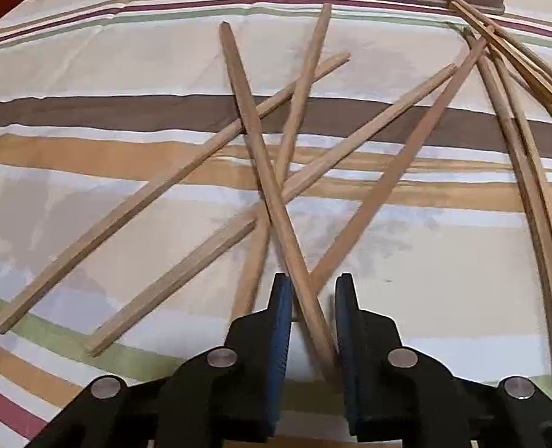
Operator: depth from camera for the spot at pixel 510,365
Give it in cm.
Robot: 11.6 centimetres
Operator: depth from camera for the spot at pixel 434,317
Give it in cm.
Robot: 13.1 centimetres
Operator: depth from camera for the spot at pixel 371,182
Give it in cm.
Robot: 16.6 centimetres
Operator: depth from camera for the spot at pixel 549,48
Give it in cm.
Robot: 21.8 centimetres
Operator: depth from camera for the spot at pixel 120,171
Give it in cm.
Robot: 18.3 centimetres
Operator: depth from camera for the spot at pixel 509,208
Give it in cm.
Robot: 15.1 centimetres
